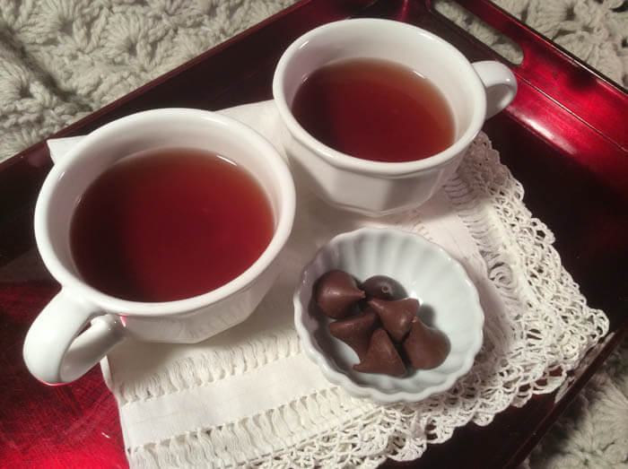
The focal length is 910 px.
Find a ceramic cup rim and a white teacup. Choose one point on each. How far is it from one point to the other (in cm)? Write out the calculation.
Ceramic cup rim: at (183, 303), depth ≈ 32.4 cm
White teacup: at (144, 318), depth ≈ 32.7 cm
Offset in the image plane ≈ 1.5 cm
Depth offset = 32.7 − 32.4 = 0.3 cm
Distance = √(offset in the image plane² + depth offset²) = √(1.5² + 0.3²) = 1.5 cm
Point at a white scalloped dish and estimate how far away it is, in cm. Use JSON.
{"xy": [418, 283], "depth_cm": 39.6}
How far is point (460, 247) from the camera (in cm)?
40.6
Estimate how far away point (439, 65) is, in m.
0.412
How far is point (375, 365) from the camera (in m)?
0.360
